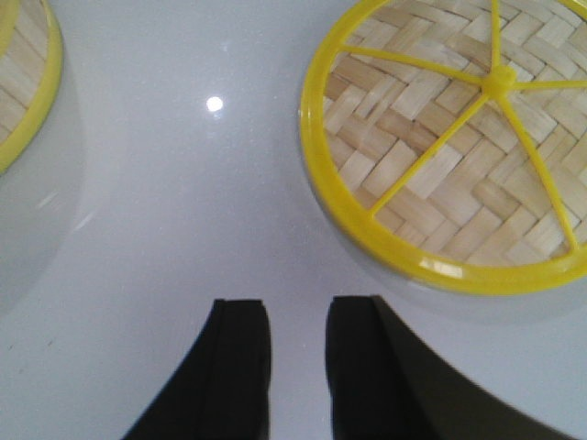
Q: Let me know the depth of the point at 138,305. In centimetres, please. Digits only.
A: 26.7
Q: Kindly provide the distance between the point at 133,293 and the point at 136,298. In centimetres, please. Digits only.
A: 0.3
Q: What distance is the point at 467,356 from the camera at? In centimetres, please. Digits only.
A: 25.4
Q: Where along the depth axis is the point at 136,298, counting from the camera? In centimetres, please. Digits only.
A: 26.9
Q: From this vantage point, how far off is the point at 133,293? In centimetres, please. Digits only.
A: 27.0
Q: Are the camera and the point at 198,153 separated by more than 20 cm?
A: yep
